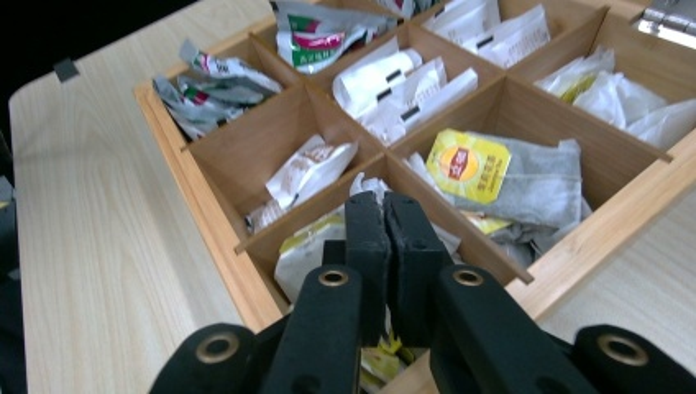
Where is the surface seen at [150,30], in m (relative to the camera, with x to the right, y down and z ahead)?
(-0.237, -0.200, 0.426)

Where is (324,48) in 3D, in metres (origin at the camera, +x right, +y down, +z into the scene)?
(-0.014, -0.090, 0.215)

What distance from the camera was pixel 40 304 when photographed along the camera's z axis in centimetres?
22.6

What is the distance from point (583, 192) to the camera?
159mm

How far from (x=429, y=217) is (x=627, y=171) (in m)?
0.078

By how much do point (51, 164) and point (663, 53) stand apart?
17.01 inches

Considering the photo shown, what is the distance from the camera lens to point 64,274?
9.33 inches

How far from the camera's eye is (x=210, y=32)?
394mm

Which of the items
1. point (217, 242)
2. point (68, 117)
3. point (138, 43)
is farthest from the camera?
point (138, 43)

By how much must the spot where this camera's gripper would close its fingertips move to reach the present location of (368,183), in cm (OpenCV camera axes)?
(0.0, -1.2, 3.5)

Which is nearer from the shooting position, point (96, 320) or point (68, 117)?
point (96, 320)

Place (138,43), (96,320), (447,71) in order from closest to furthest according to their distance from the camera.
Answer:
(447,71)
(96,320)
(138,43)

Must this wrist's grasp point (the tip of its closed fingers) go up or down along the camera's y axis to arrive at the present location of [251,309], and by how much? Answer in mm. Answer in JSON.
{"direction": "down", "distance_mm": 31}

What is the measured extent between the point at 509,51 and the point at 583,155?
0.255 feet

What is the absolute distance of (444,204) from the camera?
131 millimetres

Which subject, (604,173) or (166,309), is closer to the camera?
(604,173)

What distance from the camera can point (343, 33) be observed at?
212 millimetres

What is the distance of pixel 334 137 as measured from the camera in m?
0.192

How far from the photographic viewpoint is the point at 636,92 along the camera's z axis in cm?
15.0

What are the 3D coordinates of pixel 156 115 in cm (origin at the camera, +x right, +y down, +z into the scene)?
(-10.4, -4.4, 19.3)

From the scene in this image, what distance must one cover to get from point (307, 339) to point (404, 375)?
43 mm

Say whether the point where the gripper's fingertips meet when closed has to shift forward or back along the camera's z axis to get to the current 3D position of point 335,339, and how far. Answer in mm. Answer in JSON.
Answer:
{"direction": "back", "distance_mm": 58}

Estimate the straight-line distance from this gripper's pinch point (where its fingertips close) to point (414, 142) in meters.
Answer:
0.053

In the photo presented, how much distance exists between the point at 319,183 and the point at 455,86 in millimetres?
77

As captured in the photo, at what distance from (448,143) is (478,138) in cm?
1.3

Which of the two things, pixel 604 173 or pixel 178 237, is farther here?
pixel 178 237

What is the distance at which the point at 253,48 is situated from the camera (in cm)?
22.7
